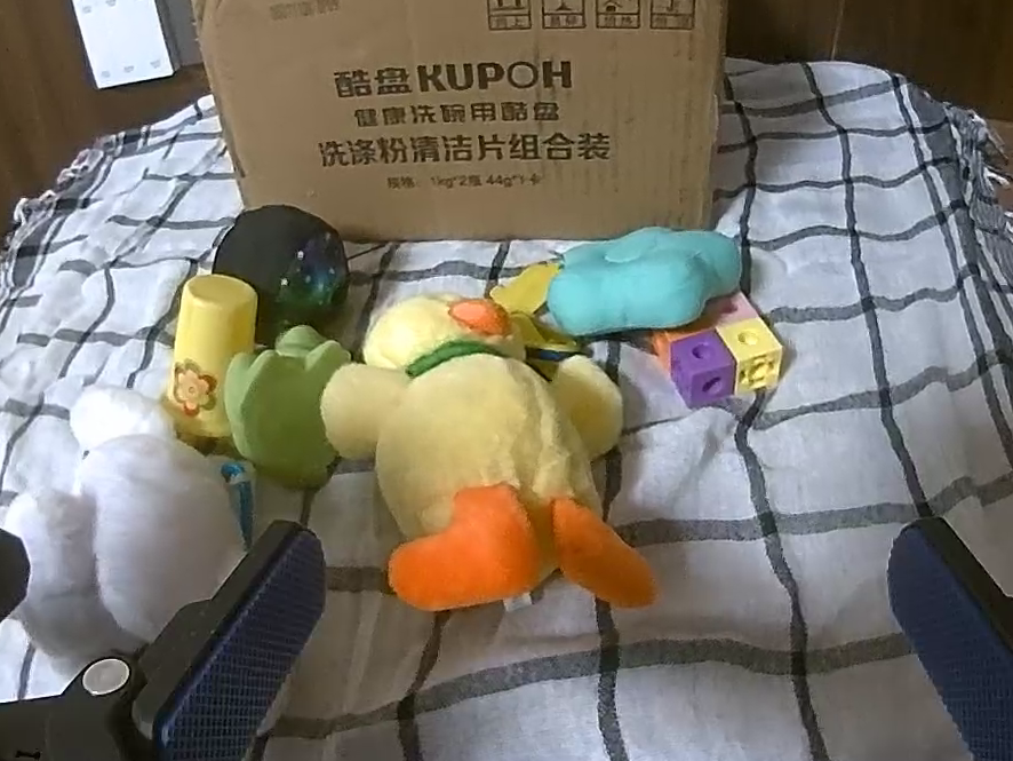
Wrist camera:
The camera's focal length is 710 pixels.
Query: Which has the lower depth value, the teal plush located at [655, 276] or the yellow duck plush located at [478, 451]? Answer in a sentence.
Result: Weighing the teal plush located at [655, 276] against the yellow duck plush located at [478, 451] for camera distance, the nearer is the yellow duck plush.
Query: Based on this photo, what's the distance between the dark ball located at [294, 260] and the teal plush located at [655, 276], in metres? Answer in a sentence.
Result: The real-world distance between the dark ball located at [294, 260] and the teal plush located at [655, 276] is approximately 0.143 m.
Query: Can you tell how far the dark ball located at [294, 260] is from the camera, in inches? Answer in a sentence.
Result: The dark ball located at [294, 260] has a depth from the camera of 10.4 in.
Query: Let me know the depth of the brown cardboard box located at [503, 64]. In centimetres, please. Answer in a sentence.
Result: Along the camera's viewing axis, the brown cardboard box located at [503, 64] is 27.2 cm out.
